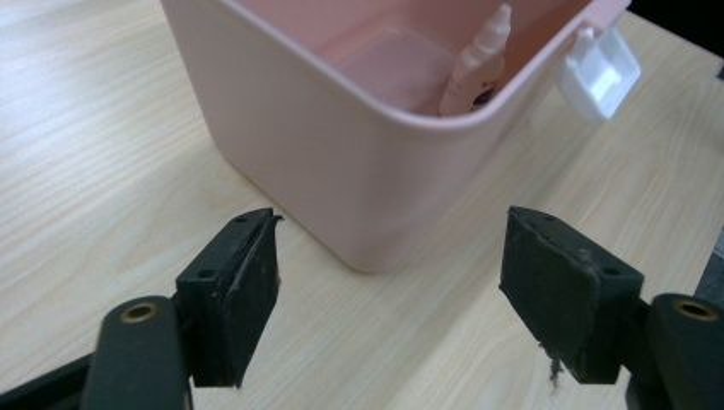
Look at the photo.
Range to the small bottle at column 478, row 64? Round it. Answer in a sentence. The z-distance from the camera to the small bottle at column 478, row 64 is 22cm.
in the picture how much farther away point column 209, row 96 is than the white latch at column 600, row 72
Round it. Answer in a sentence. From the camera, point column 209, row 96 is more distant than the white latch at column 600, row 72 by 5cm.
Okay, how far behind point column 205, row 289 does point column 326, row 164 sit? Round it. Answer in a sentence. Measured from the camera, point column 326, row 164 sits behind point column 205, row 289 by 7cm.
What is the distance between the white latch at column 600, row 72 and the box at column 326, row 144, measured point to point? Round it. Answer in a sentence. The white latch at column 600, row 72 and the box at column 326, row 144 sit about 11cm from each other.
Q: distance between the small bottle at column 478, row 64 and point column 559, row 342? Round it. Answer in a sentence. Going straight from the small bottle at column 478, row 64 to point column 559, row 342 covers 19cm.
